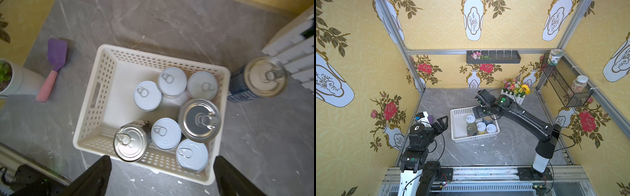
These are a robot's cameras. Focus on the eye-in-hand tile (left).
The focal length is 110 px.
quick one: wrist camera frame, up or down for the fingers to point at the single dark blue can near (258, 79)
Up
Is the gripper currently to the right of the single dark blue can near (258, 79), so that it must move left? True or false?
False
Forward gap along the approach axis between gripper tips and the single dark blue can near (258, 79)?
Around 16.3 centimeters
